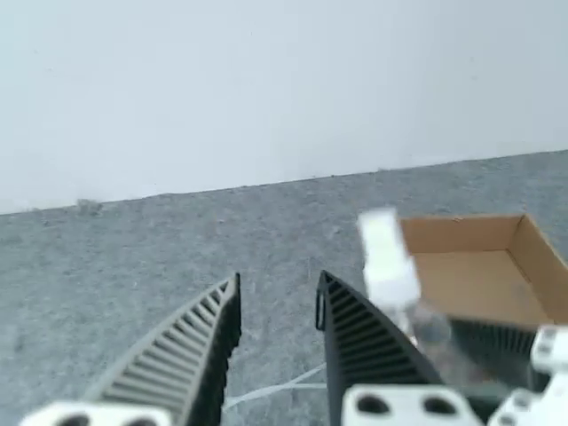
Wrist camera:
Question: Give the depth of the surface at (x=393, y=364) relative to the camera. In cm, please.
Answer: 8.3

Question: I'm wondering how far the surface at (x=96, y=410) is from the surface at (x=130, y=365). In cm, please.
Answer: 1.5

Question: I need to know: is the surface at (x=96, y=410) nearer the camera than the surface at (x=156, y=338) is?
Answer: yes

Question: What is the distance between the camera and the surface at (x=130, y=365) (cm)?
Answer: 8.6

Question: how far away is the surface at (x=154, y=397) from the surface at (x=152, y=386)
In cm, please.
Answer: 0.3

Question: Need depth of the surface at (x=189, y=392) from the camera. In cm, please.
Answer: 7.9

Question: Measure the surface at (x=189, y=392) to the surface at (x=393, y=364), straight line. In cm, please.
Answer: 4.1

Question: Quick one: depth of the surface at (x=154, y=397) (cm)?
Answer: 7.9

